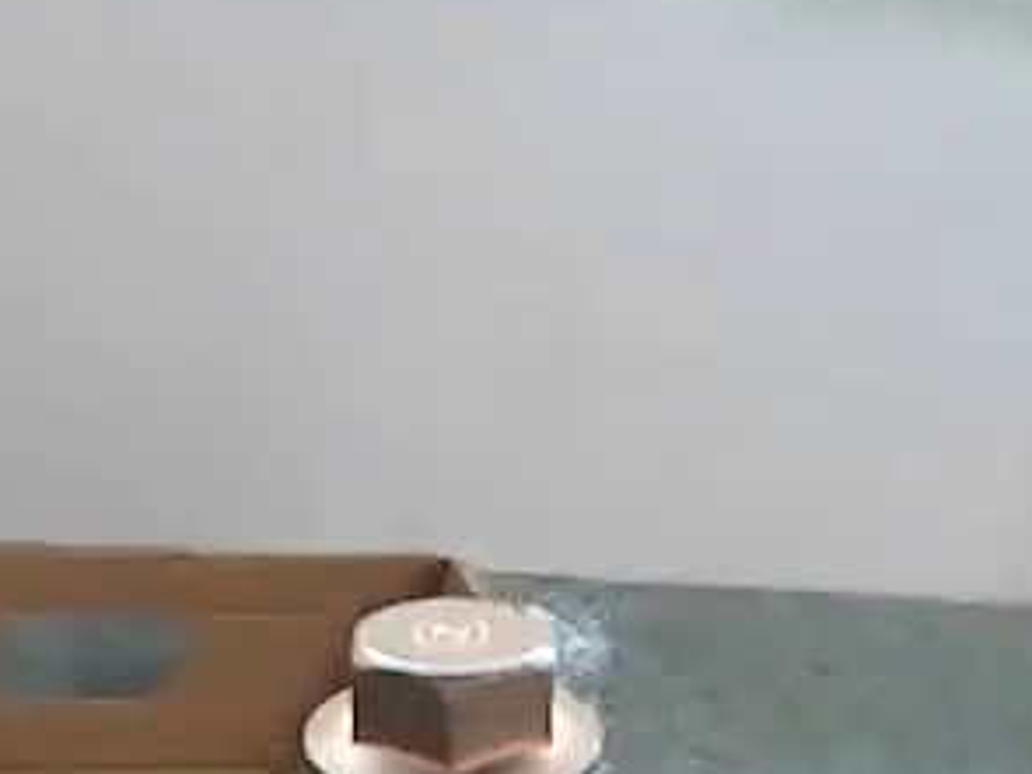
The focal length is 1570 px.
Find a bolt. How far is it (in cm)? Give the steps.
Position in the image: (449, 670)
Opposite edges: (355, 686), (554, 686)
Apparent span = 554 − 355 = 199 px
Physical span ≈ 1.5 cm
Depth = focal length × physical span / apparent span = 1570 × 1.5 / 199 = 11.8 cm
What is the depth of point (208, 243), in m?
0.436
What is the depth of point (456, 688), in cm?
11.2
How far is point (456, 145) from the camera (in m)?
0.441
